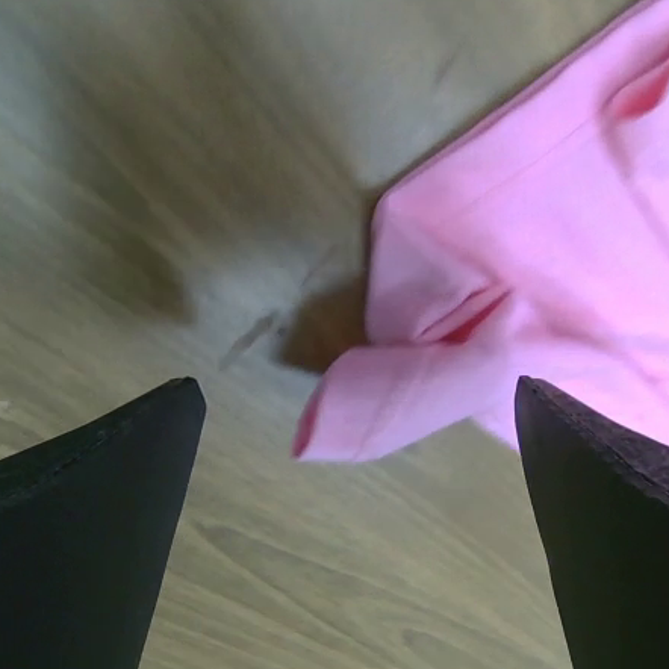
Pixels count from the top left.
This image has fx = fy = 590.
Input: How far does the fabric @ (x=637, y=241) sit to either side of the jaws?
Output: 8.9 centimetres right
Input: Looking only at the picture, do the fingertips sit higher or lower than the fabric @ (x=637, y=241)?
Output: lower
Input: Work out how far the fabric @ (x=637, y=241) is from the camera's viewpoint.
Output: 19.0 centimetres
